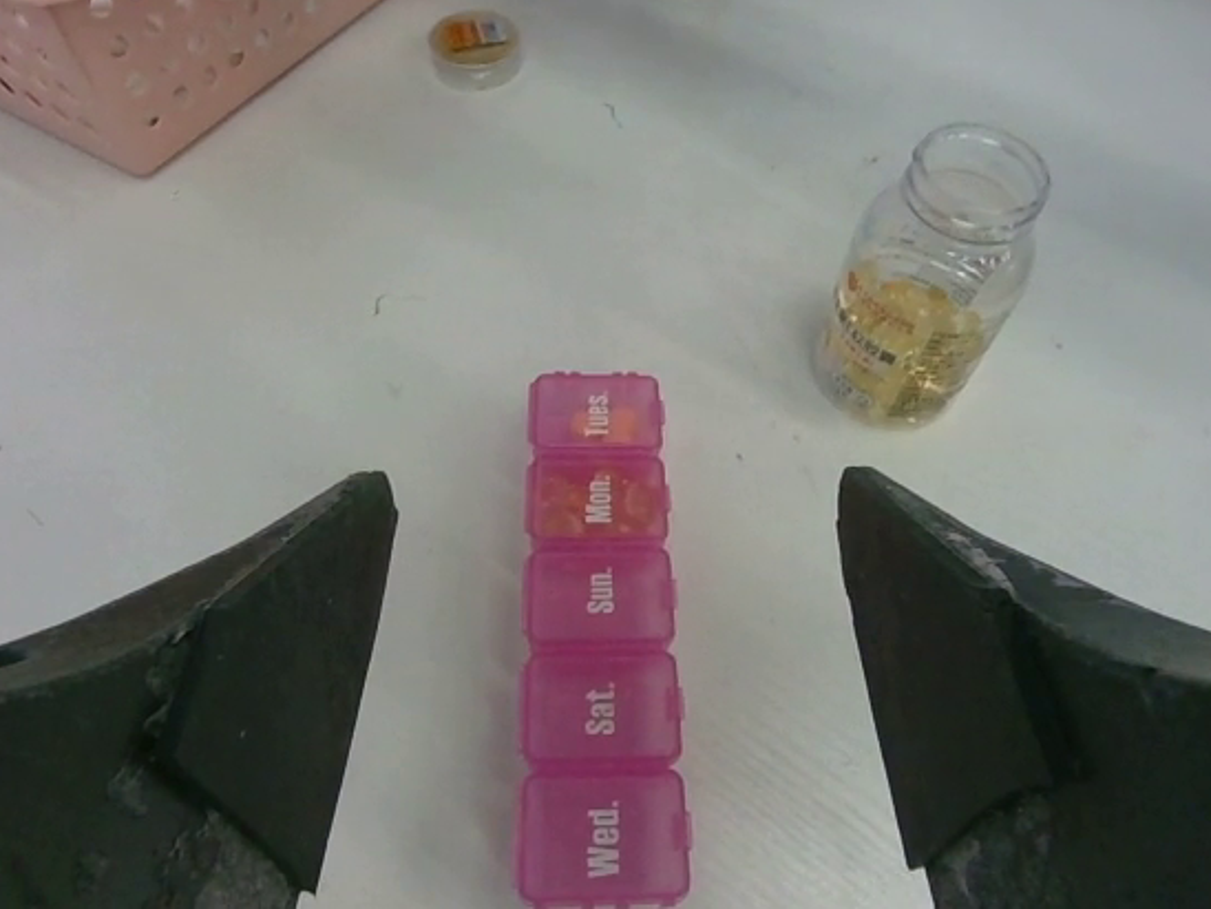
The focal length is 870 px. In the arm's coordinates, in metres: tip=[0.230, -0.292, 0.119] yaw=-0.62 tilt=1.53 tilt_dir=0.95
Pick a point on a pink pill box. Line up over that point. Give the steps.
Pink pill box: at (604, 841)
Where the gripper would land: (601, 655)
Gap right in the picture ≈ 0.001 m
Gap up in the picture ≈ -0.042 m
Picture right, in the arm's axes = (cos(yaw), sin(yaw)) = (cos(-0.62), sin(-0.62)) = (0.814, -0.581)
Picture up, in the arm's axes = (-sin(yaw), cos(yaw)) = (0.581, 0.814)
Move = gap right · picture right + gap up · picture up = 0.001 · (0.814, -0.581) + (-0.042) · (0.581, 0.814) = (-0.024, -0.035) m
New position = tip + move = (0.230, -0.292) + (-0.024, -0.035) = (0.206, -0.327) m
Length of the move = √((-0.024)² + (-0.035)²) = 0.042 m
Lined up to begin with (within 0.02 m)? 0.042 ≥ 0.02, so no
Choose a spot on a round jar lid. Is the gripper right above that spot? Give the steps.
Round jar lid: at (476, 47)
Where the gripper would land: (601, 655)
Gap right in the picture ≈ -0.056 m
Gap up in the picture ≈ 0.264 m
Picture right, in the arm's axes = (cos(yaw), sin(yaw)) = (cos(-0.62), sin(-0.62)) = (0.814, -0.581)
Picture up, in the arm's axes = (-sin(yaw), cos(yaw)) = (0.581, 0.814)
Move = gap right · picture right + gap up · picture up = -0.056 · (0.814, -0.581) + 0.264 · (0.581, 0.814) = (0.108, 0.247) m
New position = tip + move = (0.230, -0.292) + (0.108, 0.247) = (0.338, -0.045) m
Length of the move = √(0.108² + 0.247²) = 0.270 m
Lined up (within 0.02 m)? 0.270 ≥ 0.02, so no
